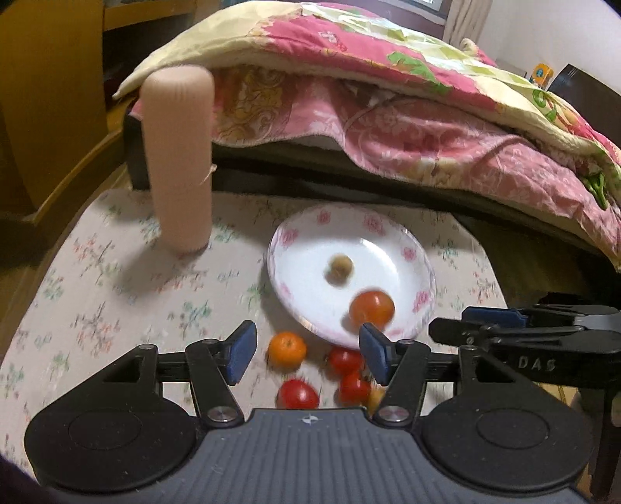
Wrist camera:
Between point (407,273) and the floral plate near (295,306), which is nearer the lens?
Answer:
The floral plate near (295,306).
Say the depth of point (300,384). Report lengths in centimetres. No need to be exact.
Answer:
22 cm.
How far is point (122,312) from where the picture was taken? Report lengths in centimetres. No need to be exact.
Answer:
24 cm.
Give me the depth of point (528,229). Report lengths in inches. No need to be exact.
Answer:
16 in.
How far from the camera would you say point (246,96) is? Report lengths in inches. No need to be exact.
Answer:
10 in.
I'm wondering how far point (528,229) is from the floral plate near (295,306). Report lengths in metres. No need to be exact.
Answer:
0.44 m.
